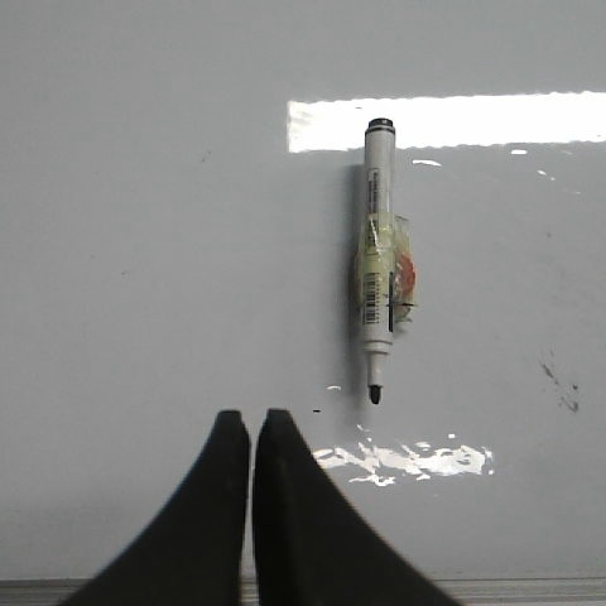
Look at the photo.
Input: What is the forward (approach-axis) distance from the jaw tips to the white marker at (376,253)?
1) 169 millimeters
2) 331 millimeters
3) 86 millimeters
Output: 1
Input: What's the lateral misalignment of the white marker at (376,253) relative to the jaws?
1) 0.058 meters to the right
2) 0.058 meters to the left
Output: 1
